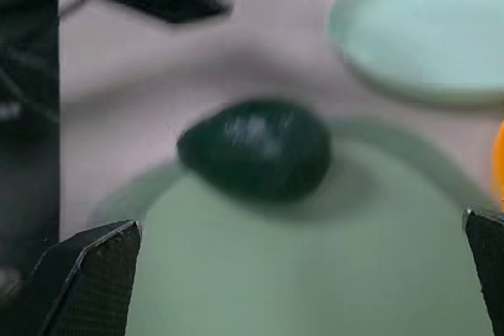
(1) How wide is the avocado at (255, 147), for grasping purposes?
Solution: 0.051 m wide.
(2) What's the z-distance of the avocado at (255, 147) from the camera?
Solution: Approximately 0.233 m.
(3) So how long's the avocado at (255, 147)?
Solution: Somewhere around 0.079 m.
